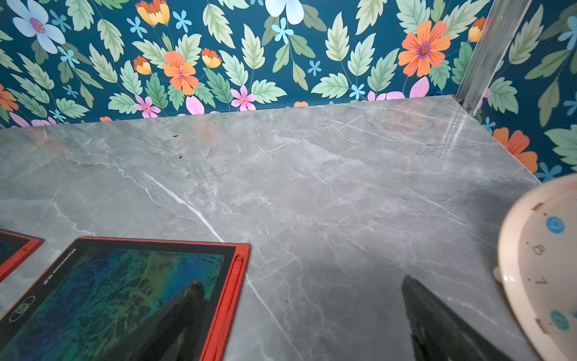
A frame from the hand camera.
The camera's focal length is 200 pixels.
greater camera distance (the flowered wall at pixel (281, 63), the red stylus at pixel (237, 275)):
flowered wall
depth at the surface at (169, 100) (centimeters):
46.0
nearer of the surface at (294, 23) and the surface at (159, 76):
surface at (294, 23)
